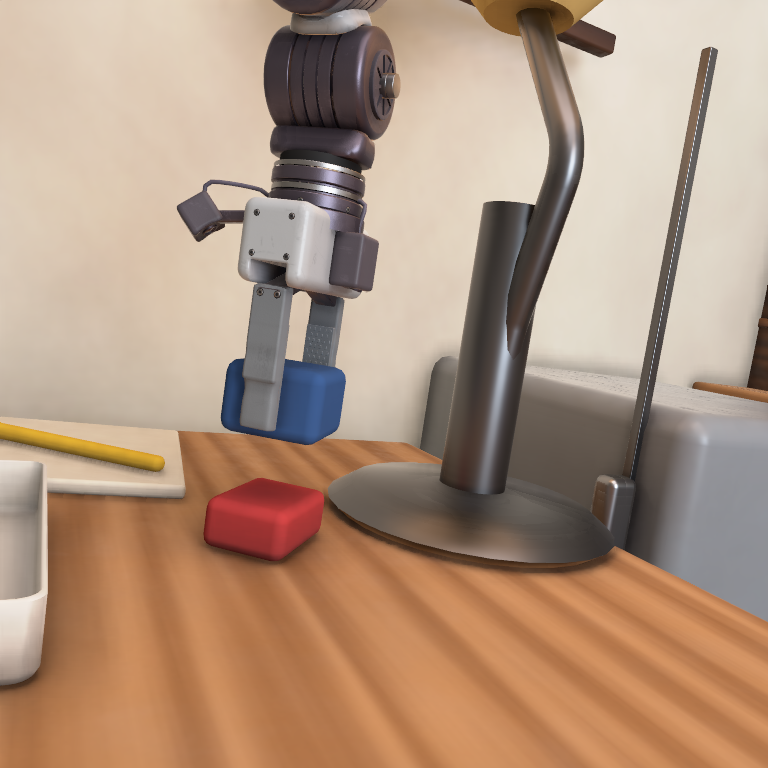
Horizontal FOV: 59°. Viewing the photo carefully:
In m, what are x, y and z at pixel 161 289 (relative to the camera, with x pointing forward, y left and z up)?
(0.906, 0.296, 0.126)

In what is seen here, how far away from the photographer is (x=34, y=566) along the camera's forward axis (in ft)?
1.237

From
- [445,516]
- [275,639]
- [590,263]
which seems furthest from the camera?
[590,263]

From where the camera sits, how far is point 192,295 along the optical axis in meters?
0.925

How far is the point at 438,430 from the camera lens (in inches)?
42.38

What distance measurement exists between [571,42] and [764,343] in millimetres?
780

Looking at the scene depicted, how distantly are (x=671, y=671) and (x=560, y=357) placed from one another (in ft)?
2.905

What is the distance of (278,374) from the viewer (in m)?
0.432

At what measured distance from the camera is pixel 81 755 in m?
0.245

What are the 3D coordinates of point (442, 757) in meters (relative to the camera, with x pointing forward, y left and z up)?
(0.274, -0.024, -0.150)

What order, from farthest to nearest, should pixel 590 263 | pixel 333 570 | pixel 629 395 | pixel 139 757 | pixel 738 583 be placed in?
pixel 590 263 → pixel 629 395 → pixel 738 583 → pixel 333 570 → pixel 139 757

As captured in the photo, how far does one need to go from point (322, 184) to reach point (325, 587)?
0.835 feet

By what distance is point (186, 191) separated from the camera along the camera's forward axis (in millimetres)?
901

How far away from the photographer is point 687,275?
1.333m

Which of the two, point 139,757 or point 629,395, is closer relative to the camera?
point 139,757

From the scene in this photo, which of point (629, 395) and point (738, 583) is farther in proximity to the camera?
point (629, 395)

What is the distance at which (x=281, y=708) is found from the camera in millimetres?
291

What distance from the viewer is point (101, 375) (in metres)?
0.890

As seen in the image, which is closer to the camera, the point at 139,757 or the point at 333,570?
the point at 139,757

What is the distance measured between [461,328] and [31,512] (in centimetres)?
77.5

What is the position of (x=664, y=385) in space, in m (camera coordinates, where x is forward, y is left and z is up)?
(1.196, -0.492, -0.003)

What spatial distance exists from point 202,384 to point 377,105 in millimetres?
594

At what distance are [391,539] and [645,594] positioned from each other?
0.189 m
